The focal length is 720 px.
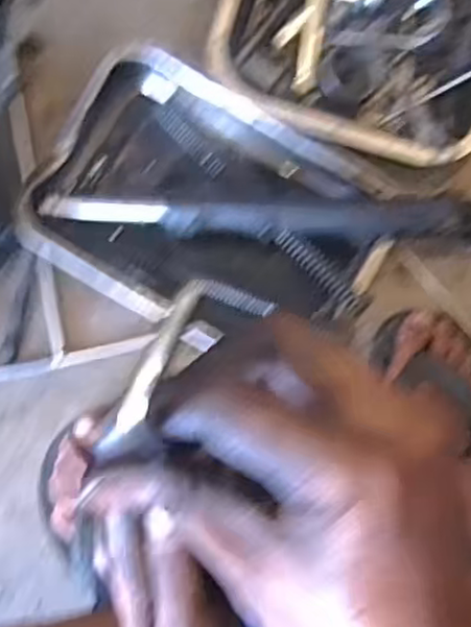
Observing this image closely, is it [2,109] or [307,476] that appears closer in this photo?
[307,476]

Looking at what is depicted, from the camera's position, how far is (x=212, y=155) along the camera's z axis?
70.4cm

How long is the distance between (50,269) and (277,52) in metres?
0.30

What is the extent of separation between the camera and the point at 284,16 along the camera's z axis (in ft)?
2.31

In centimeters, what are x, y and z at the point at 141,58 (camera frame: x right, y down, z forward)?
(-8.4, -23.3, 67.5)

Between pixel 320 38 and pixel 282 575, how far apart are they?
0.62 meters

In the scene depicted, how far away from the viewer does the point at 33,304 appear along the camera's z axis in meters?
0.71

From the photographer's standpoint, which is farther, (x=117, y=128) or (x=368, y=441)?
(x=117, y=128)

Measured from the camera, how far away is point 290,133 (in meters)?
0.67

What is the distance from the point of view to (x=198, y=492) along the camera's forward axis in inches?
8.06

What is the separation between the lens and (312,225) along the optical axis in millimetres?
647

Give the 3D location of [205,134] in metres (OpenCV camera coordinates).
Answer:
(-0.028, -0.172, 0.699)

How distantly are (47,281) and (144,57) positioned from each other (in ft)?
0.74

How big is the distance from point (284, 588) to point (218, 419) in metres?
0.05

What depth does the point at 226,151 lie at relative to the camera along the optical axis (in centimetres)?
69.8

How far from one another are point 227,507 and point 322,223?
1.537 ft

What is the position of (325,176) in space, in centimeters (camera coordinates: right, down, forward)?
(8.5, -12.8, 67.4)

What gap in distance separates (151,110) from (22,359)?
269 millimetres

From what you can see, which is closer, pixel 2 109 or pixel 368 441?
pixel 368 441

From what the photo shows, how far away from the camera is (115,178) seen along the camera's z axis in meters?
0.71

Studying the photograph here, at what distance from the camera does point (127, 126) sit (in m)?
0.70
